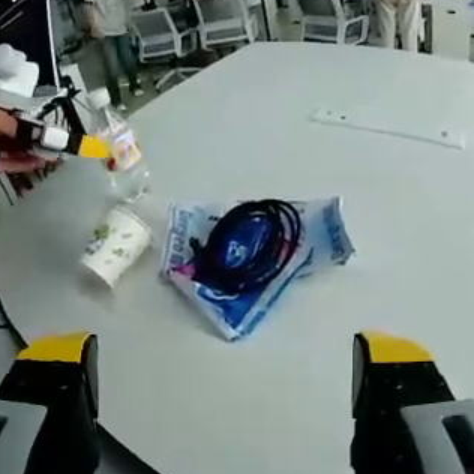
When the white power strip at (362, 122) is the comparison point, does the paper cup sit farther from the camera or closer to it? Closer.
Is the paper cup sitting left or right of the white power strip in the photo? Left.
Is the paper cup too wide to be grasped by fingers that can open only to 9 centimeters? No.
As seen in the frame, should the paper cup be carried up or down to reach the white power strip? Up.
